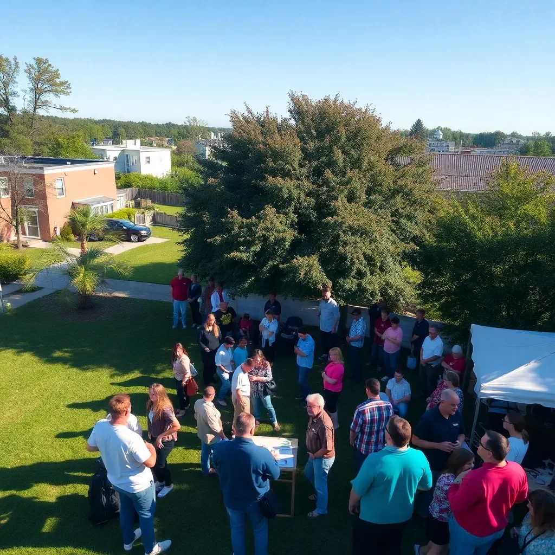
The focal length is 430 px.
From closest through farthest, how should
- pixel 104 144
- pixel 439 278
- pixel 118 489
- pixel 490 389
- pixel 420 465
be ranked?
pixel 420 465 < pixel 118 489 < pixel 490 389 < pixel 439 278 < pixel 104 144

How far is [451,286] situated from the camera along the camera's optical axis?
9.07 meters

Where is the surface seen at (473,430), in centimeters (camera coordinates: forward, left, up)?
(606, -274, -213)

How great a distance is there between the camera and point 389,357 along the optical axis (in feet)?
28.3

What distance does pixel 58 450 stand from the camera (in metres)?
6.71

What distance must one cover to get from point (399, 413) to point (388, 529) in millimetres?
3010

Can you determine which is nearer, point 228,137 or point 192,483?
point 192,483

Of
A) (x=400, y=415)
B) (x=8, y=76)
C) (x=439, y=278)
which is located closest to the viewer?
(x=400, y=415)

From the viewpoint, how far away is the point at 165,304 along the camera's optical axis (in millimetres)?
14062

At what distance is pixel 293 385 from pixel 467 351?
339cm

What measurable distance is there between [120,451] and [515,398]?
4682 mm

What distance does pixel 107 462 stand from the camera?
435cm

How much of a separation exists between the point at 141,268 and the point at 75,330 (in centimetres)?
705

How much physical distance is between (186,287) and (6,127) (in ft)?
147

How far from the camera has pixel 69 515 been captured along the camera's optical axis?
17.7ft

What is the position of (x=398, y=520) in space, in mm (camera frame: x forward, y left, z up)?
(3725, -1038, -2083)

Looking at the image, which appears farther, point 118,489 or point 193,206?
point 193,206

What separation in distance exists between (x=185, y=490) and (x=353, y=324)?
175 inches

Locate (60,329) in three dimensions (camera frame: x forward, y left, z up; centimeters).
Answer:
(1187, 591, -143)

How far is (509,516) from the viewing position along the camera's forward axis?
4352 millimetres

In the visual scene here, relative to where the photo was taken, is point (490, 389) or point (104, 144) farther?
point (104, 144)

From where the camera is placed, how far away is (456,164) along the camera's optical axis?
128ft

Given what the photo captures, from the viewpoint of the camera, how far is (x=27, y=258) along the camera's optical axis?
16.3m
